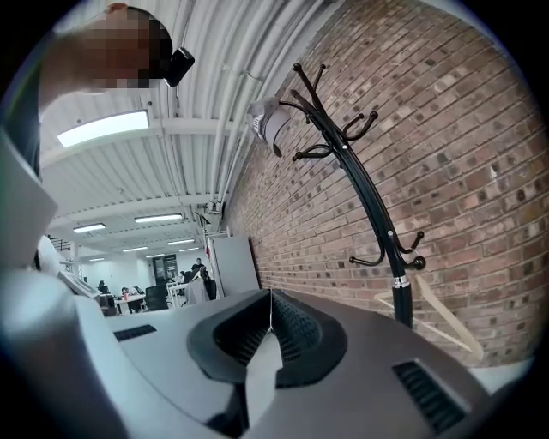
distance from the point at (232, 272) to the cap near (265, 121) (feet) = 5.5
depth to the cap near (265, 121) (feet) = 1.1
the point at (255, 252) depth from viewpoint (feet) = 6.1
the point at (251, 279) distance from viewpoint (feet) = 5.6
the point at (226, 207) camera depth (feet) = 10.8
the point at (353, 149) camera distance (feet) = 1.8
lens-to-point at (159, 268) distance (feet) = 11.0
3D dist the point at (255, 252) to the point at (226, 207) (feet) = 6.3
